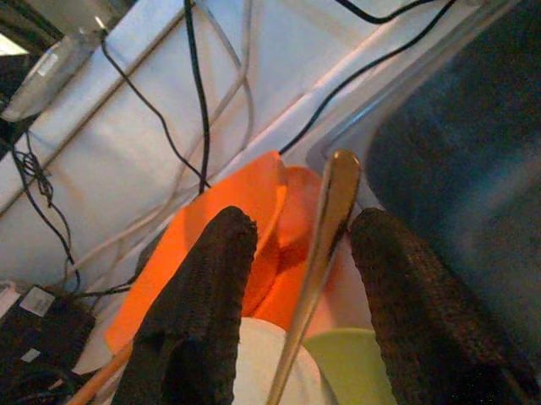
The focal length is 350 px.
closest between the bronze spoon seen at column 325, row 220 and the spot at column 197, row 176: the bronze spoon seen at column 325, row 220
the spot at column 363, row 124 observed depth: 352 millimetres
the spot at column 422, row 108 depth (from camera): 345 millimetres
